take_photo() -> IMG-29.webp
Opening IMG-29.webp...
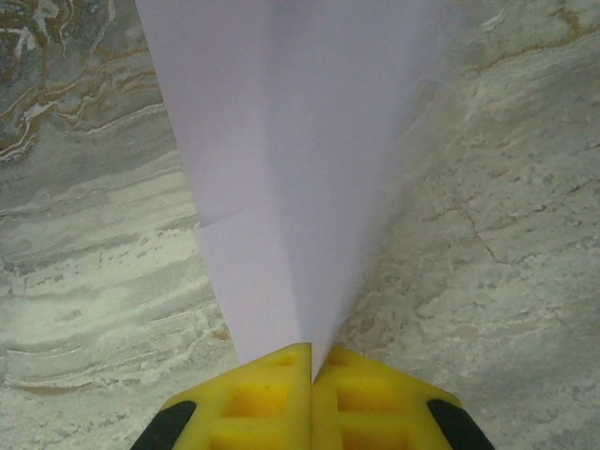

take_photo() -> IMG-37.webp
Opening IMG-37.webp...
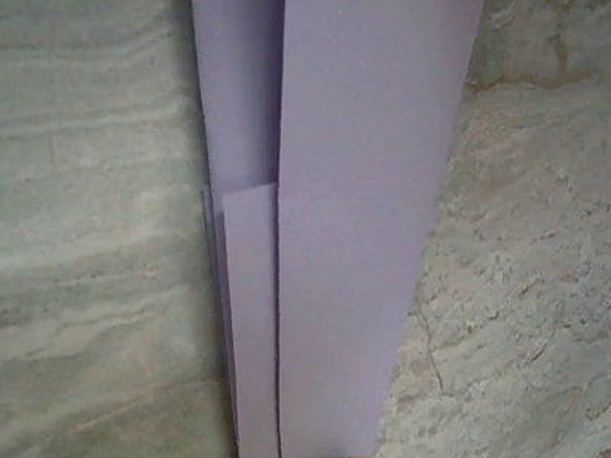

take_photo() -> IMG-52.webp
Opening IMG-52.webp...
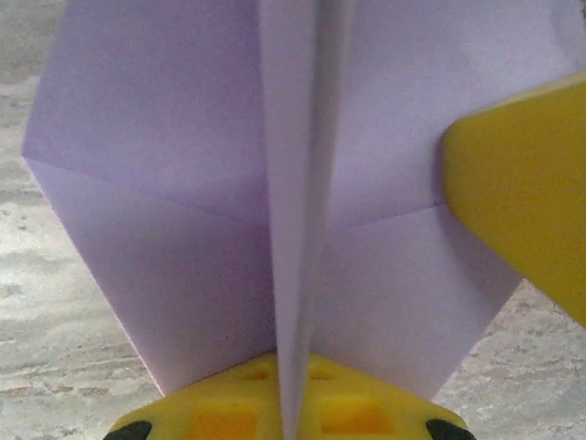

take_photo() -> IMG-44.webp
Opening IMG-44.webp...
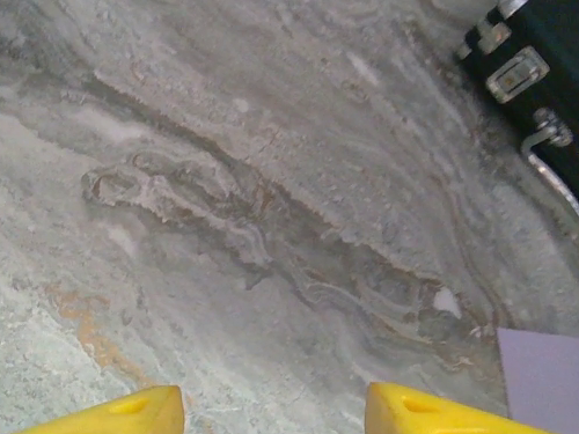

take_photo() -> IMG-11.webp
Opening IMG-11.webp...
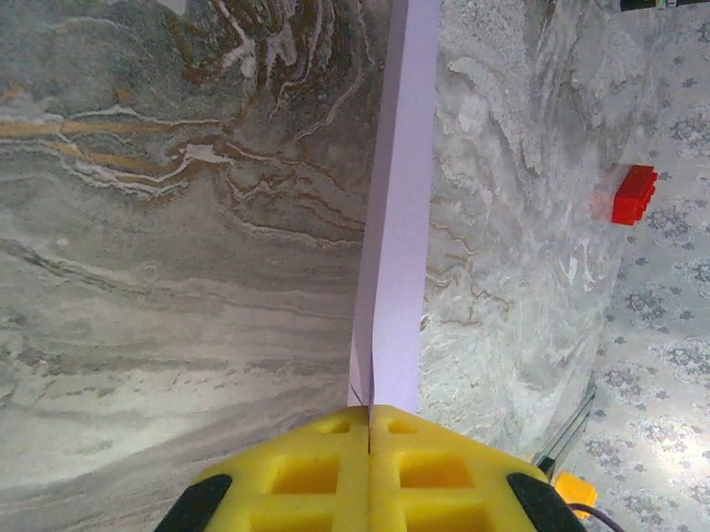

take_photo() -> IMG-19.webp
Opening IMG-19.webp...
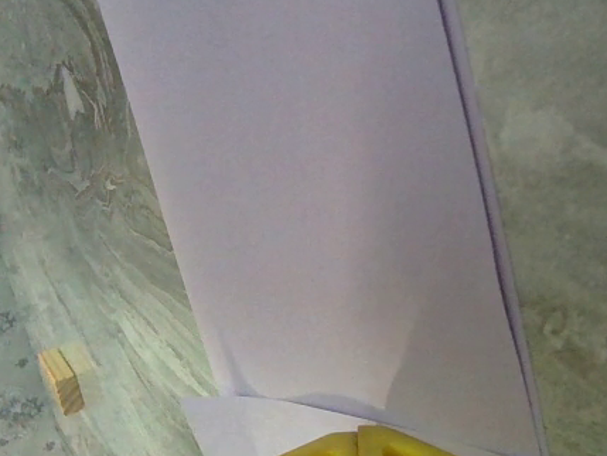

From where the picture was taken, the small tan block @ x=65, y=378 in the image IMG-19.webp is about 16.0 in away.
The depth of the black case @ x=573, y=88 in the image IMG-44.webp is 13.8 in.
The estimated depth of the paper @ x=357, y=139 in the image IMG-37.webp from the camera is 3.5 in.
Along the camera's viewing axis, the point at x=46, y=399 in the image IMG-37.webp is 2.5 in out.
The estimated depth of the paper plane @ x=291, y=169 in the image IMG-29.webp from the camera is 4.2 in.
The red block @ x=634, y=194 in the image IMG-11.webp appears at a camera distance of 16.4 in.
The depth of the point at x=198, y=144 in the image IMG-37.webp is 2.9 in.
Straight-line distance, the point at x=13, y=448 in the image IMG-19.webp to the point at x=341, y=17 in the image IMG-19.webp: 31.1 in.
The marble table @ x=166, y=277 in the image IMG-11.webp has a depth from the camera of 3.7 in.
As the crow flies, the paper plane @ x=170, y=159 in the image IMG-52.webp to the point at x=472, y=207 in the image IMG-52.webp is 2.1 in.
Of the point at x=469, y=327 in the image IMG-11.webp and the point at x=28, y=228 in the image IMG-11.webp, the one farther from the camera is the point at x=469, y=327 in the image IMG-11.webp.
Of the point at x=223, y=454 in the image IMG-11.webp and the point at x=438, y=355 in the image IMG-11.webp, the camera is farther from the point at x=438, y=355 in the image IMG-11.webp.
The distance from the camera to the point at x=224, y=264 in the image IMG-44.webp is 9.3 in.
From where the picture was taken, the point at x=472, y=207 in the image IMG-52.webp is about 2.9 in away.
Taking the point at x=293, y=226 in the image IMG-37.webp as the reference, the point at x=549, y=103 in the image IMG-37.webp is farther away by 1.5 in.
